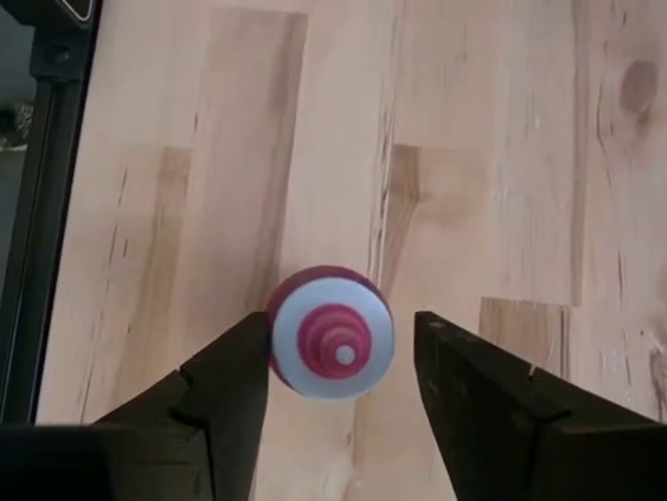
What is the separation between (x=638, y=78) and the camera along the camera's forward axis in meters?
0.217

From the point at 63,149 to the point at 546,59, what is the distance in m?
0.224

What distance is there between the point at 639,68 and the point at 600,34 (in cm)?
2.4

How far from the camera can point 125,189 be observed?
0.631 feet

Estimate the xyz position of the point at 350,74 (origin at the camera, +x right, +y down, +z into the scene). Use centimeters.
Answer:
(0.7, -8.0, 20.6)

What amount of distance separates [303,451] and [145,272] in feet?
0.334

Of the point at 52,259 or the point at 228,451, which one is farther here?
the point at 52,259

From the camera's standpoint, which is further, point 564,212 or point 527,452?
point 564,212

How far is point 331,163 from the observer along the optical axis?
20.1 centimetres

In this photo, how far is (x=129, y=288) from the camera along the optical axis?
188 millimetres

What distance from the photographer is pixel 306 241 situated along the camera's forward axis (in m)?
0.196

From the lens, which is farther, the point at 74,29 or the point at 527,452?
the point at 74,29

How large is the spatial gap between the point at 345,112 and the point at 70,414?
0.177 m

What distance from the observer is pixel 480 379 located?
74 millimetres

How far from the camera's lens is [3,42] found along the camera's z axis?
98.7 centimetres

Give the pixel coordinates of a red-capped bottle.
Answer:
(331,334)

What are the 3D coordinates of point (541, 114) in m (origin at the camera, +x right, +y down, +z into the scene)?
(0.094, -0.062, 0.211)

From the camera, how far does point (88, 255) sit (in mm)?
188
